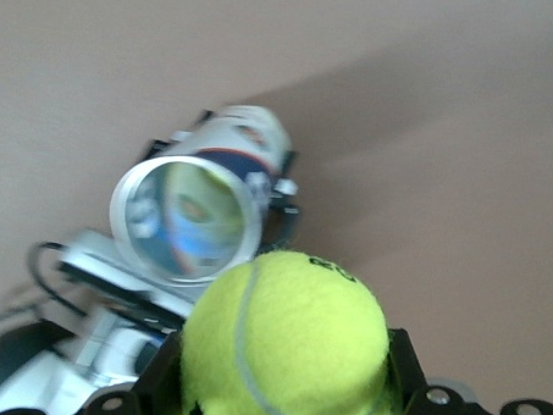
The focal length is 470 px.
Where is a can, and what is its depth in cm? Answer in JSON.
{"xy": [189, 208], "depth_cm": 29.5}
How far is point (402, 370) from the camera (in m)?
0.127
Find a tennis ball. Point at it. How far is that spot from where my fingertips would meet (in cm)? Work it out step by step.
Where the fingertips would meet: pixel (287, 348), depth: about 16.4 cm
Tennis ball: pixel (287, 338), depth: about 11.9 cm
Ahead = object depth - fingertip depth = 11.9 - 16.4 = -4.5 cm
Right of the fingertips: about 0.3 cm
Down from the fingertips: about -1.9 cm
Straight-line distance = sqrt(ahead^2 + right^2 + down^2) = sqrt((-4.5)^2 + 0.3^2 + (-1.9)^2) = 4.9 cm
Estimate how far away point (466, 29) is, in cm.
41.1
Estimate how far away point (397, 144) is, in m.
0.443
